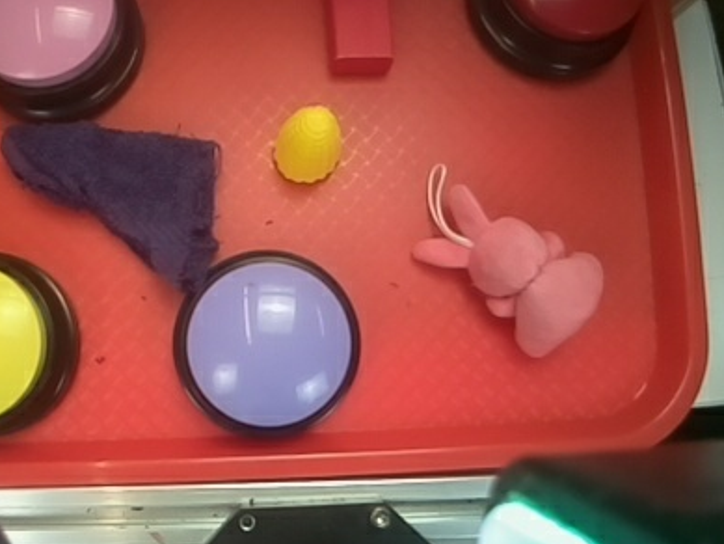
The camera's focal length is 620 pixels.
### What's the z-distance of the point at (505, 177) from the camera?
Approximately 32.8 centimetres.

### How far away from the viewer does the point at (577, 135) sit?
Approximately 33.8 centimetres.

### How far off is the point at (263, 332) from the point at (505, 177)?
Approximately 14.9 centimetres.

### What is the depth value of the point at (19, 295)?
Approximately 24.1 centimetres.

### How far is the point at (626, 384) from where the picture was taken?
Approximately 32.7 centimetres.

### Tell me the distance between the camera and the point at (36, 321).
Approximately 24.3 centimetres.

